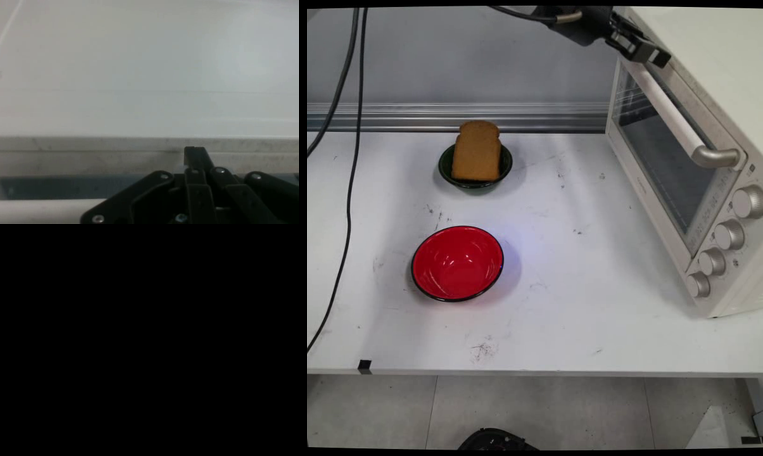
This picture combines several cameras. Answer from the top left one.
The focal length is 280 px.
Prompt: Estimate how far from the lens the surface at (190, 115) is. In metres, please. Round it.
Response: 0.21

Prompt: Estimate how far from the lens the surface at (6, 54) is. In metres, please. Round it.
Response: 0.24

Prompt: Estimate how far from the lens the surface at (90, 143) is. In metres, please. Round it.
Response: 0.19

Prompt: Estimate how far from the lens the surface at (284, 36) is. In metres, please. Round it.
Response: 0.30

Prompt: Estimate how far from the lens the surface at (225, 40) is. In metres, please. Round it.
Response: 0.29

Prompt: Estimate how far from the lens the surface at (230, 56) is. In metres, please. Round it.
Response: 0.27

